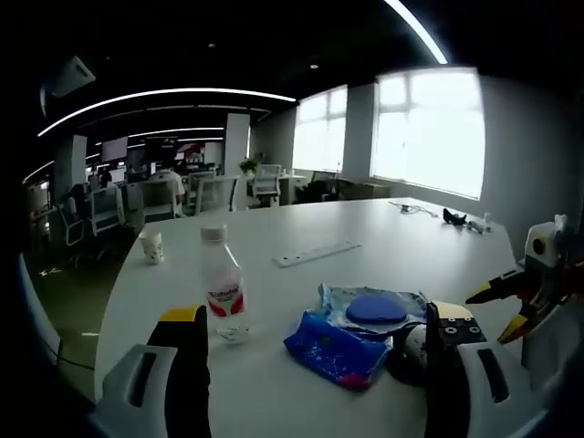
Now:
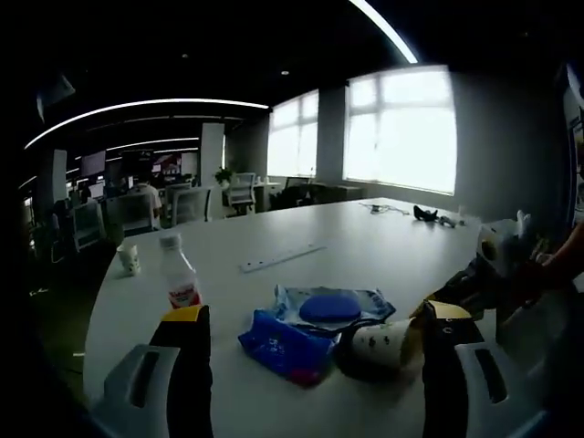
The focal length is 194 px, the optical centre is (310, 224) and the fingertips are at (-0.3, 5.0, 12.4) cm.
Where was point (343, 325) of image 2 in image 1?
[392, 328]
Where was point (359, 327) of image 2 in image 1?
[409, 330]
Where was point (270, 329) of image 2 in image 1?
[320, 332]
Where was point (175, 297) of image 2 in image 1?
[216, 296]
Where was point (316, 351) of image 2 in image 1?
[369, 356]
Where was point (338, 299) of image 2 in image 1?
[384, 301]
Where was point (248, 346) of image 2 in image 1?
[294, 349]
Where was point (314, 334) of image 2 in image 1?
[365, 337]
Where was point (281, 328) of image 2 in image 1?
[332, 332]
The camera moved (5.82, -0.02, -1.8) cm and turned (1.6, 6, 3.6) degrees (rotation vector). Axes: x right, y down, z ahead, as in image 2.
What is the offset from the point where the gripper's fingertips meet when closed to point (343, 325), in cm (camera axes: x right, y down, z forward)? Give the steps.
Match in image 1: (392, 328)
Lens distortion: too large to triangulate
Depth ~ 29.0 cm
Right of the camera ~ 5.5 cm
Down from the camera ~ 16.8 cm
Offset = (right, down, depth) - fingertips = (5.5, 16.8, 29.0) - (-0.3, 5.0, 12.4) = (5.8, 11.8, 16.6) cm
Would the fingertips close on that exact spot? no
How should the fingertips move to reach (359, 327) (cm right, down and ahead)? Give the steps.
Match in image 1: (409, 330)
Lens distortion: too large to triangulate
Depth ~ 25.8 cm
Right of the camera ~ 7.4 cm
Down from the camera ~ 15.5 cm
Offset = (right, down, depth) - fingertips = (7.4, 15.5, 25.8) - (-0.3, 5.0, 12.4) = (7.7, 10.5, 13.4) cm
Would the fingertips close on that exact spot? no
